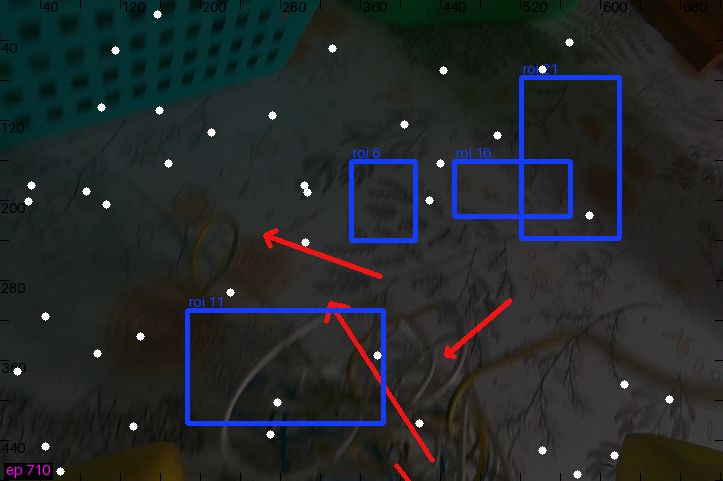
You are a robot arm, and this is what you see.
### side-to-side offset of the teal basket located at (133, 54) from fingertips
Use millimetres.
95 millimeters to the left

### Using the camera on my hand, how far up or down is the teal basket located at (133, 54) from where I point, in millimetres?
75 millimeters up

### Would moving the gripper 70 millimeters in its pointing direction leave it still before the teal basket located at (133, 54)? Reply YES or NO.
YES

